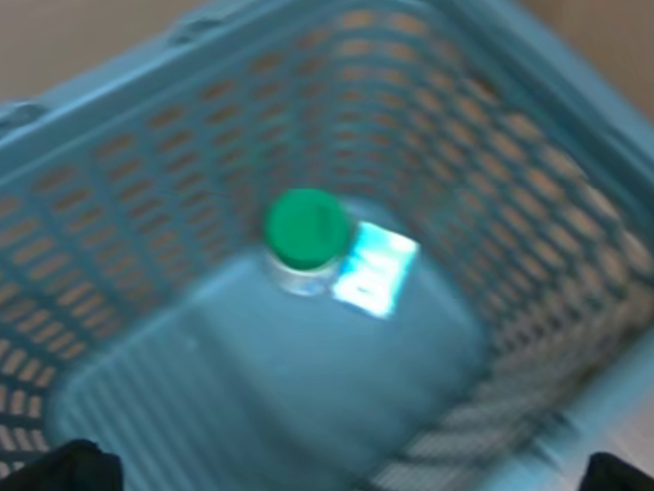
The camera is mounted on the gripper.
Can you tell whether the green-lidded jar is broader than 0.035 m? (Y/N)
Y

Estimate the distance between the camera and the green-lidded jar.
about 0.460 m

